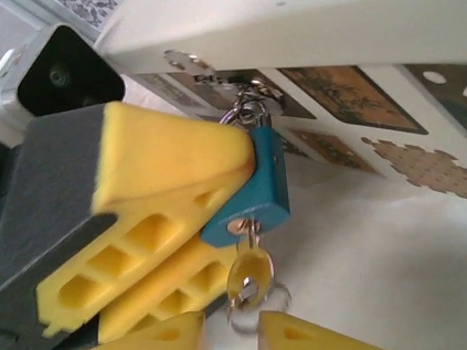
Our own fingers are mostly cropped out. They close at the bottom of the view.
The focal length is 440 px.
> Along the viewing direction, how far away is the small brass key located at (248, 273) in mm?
110 mm
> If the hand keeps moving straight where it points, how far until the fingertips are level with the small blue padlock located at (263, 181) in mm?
22 mm
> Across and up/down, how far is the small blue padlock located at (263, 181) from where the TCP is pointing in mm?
right by 7 mm and up by 26 mm
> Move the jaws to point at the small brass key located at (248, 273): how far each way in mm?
right by 4 mm and up by 1 mm
